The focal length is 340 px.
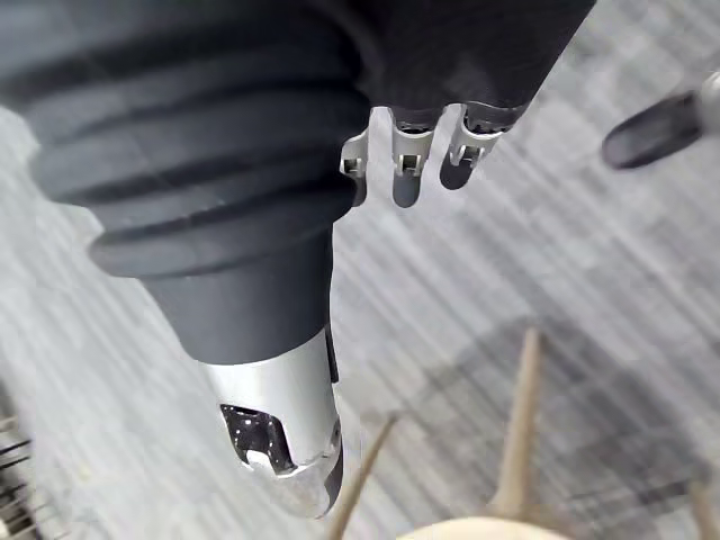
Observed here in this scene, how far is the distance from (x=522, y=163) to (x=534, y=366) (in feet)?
1.08

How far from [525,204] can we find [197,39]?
623 millimetres

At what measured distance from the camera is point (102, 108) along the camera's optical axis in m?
0.04

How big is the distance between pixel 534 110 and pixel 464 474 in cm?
71.3

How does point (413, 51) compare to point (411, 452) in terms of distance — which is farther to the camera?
point (411, 452)

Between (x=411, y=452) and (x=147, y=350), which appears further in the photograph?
(x=147, y=350)

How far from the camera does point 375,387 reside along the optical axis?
0.81m

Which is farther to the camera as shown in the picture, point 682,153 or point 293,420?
point 682,153

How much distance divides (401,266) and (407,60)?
2.089ft

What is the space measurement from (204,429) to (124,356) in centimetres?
55.7

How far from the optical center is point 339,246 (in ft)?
2.51

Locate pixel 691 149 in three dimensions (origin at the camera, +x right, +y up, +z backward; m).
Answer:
(0.467, 0.183, -0.459)

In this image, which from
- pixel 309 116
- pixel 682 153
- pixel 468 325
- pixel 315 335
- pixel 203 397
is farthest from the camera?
pixel 203 397

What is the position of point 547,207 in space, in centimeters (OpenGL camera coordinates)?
(32.2, 12.3, -55.8)

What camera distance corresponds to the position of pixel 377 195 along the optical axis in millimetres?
685

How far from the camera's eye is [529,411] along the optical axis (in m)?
0.48

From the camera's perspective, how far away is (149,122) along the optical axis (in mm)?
44

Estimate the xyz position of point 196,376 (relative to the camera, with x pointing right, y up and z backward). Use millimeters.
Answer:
(-571, -348, -1284)

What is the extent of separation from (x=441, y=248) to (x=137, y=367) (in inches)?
58.08

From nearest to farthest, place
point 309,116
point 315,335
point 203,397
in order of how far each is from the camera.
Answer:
point 309,116 → point 315,335 → point 203,397

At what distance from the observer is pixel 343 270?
0.78 m

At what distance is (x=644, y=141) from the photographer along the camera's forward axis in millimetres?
478

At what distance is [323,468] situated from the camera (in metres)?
0.10
